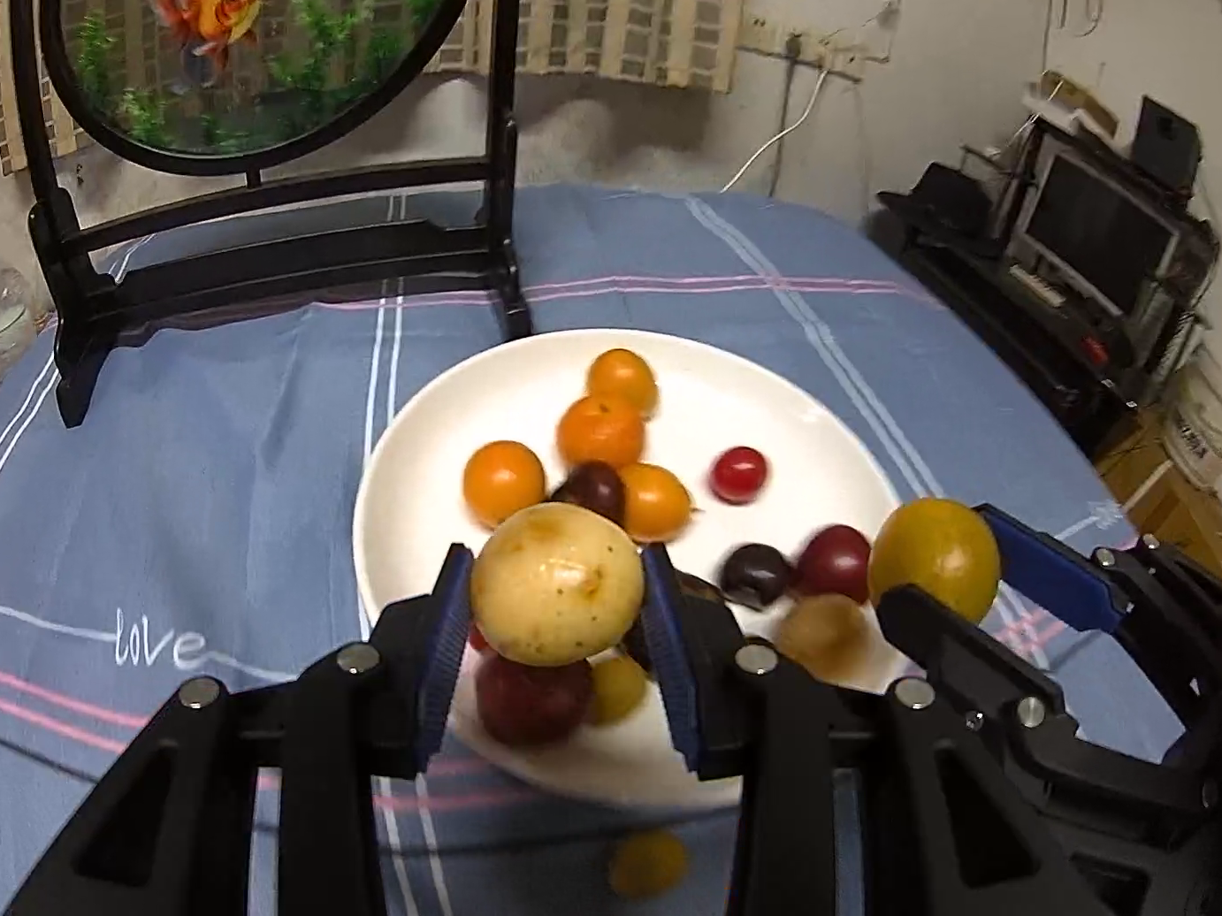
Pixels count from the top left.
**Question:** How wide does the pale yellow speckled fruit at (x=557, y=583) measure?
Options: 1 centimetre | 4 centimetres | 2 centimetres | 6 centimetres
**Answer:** 4 centimetres

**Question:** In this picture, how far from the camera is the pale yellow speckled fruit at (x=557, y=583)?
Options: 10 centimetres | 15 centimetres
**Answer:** 10 centimetres

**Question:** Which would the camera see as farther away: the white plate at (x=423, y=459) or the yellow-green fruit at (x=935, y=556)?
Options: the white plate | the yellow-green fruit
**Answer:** the white plate

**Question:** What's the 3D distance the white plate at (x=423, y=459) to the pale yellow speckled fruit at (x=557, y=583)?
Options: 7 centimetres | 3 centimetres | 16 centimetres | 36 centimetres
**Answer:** 16 centimetres

